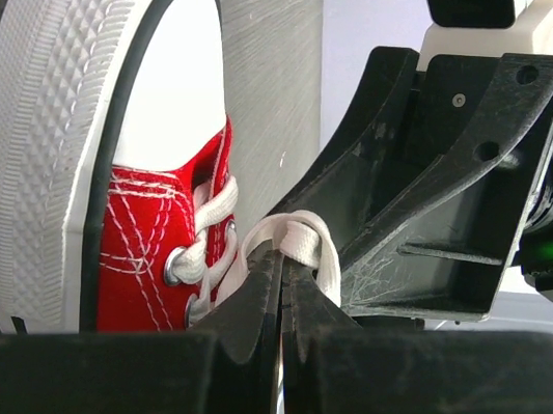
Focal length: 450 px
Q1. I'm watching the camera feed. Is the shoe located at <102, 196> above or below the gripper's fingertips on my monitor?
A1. Above.

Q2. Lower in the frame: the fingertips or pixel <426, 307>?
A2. Pixel <426, 307>.

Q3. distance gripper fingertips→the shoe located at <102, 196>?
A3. Roughly 2.8 inches.

